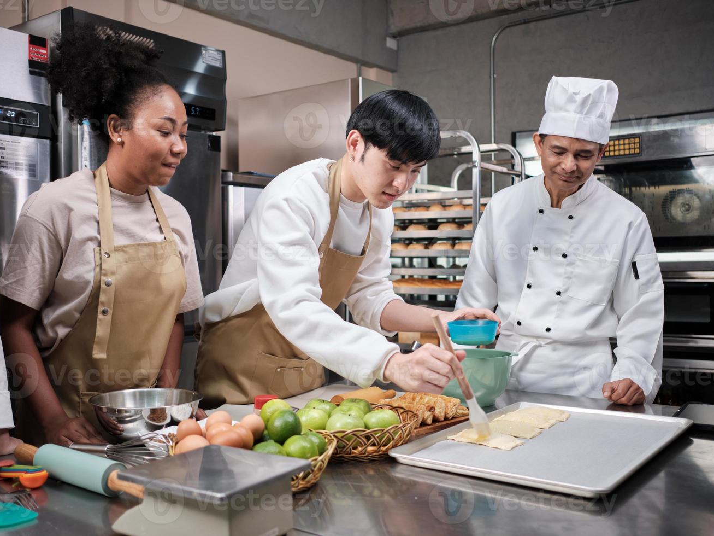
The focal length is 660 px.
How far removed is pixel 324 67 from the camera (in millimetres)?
5207

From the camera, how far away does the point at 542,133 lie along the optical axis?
230 cm

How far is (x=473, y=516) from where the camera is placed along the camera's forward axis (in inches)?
40.1

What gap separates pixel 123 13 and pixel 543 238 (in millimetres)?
2693

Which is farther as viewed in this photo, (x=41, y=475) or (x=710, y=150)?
(x=710, y=150)

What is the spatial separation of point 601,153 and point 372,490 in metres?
1.58

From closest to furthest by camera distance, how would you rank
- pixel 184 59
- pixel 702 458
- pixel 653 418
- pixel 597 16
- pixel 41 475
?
pixel 41 475
pixel 702 458
pixel 653 418
pixel 184 59
pixel 597 16

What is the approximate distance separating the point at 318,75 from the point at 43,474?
4.43m

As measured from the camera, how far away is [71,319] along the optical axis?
1.57 metres

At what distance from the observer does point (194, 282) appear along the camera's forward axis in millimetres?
1810

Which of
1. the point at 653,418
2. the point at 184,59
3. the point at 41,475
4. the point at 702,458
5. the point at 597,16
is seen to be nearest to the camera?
the point at 41,475

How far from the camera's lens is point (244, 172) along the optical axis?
12.3 feet

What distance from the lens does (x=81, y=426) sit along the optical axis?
1399 mm

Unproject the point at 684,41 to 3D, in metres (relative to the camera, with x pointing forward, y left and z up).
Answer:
(4.69, -2.31, 1.60)

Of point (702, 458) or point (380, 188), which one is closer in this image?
point (702, 458)

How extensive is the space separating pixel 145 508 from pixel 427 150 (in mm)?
1018

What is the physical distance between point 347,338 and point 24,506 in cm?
70

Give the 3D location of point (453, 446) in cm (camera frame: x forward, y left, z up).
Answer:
(136, -20, -37)

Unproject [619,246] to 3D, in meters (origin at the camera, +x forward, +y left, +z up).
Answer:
(2.23, -0.88, 0.07)

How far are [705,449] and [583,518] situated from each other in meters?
0.56

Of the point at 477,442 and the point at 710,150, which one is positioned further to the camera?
the point at 710,150

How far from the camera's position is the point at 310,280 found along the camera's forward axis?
1574 mm

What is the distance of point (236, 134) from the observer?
14.5ft
